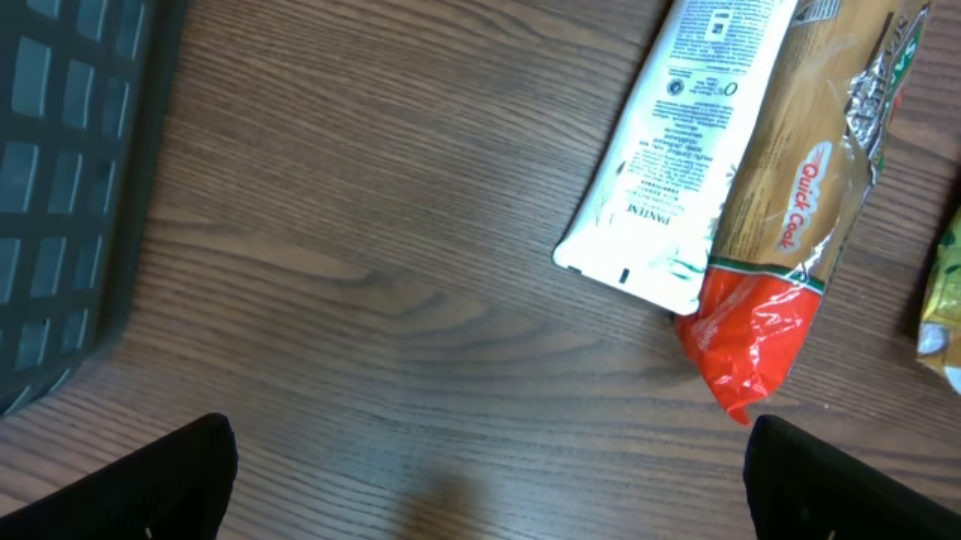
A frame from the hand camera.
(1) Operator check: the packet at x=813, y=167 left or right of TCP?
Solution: Right, that's it.
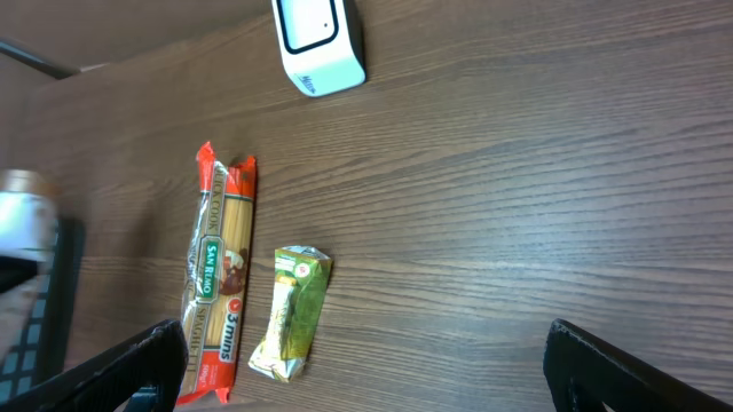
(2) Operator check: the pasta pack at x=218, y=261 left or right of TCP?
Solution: Left, that's it.
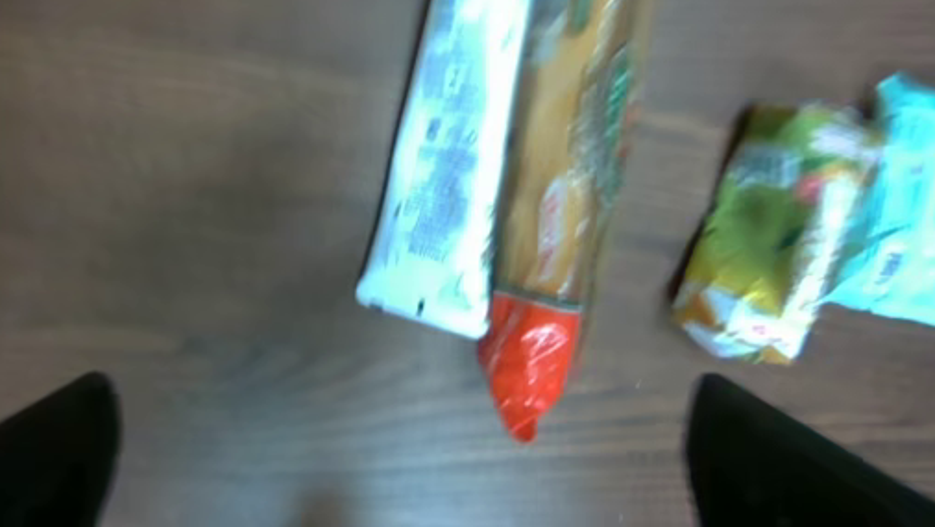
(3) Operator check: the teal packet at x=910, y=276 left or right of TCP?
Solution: Right, that's it.
